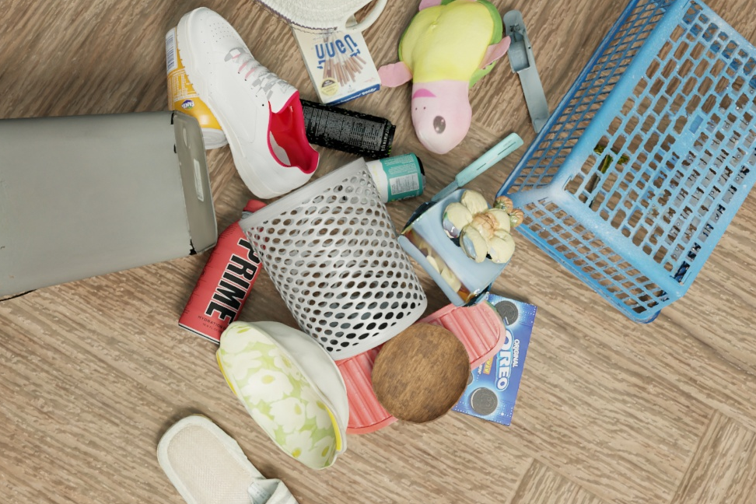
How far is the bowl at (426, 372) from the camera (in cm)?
80.2
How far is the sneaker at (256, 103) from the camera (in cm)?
83.0
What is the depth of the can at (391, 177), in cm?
88.8
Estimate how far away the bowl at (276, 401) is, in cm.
79.4
